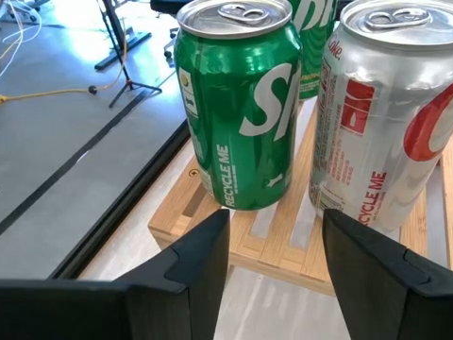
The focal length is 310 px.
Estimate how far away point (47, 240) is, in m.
1.456
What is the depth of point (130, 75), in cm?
256.6
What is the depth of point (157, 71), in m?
2.565
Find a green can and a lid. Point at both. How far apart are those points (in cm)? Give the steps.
Green can: at (236, 43), depth: about 13.0 cm
Lid: at (215, 19), depth: about 13.7 cm
Offset in the image plane: about 1.7 cm
Depth offset = 13.7 - 13.0 = 0.7 cm
Total distance = sqrt(offset in the image plane^2 + depth offset^2) = sqrt(1.7^2 + 0.7^2) = 1.8 cm
